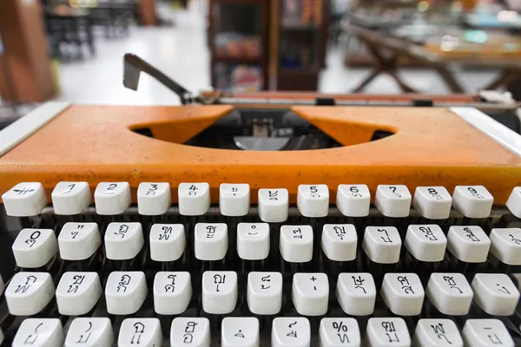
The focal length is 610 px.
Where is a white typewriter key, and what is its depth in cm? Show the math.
Position in the image: (450, 293)
Edges: (429, 278), (469, 308)
Span in pixels = √((469 − 429)² + (308 − 278)²) = 50 px
Actual span ≈ 2.0 cm
Distance from the camera = focal length × actual span / span in pixels = 610 × 2.0 / 50 = 24.4 cm
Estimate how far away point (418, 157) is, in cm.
27.4
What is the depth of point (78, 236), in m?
0.247
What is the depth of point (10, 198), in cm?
24.7
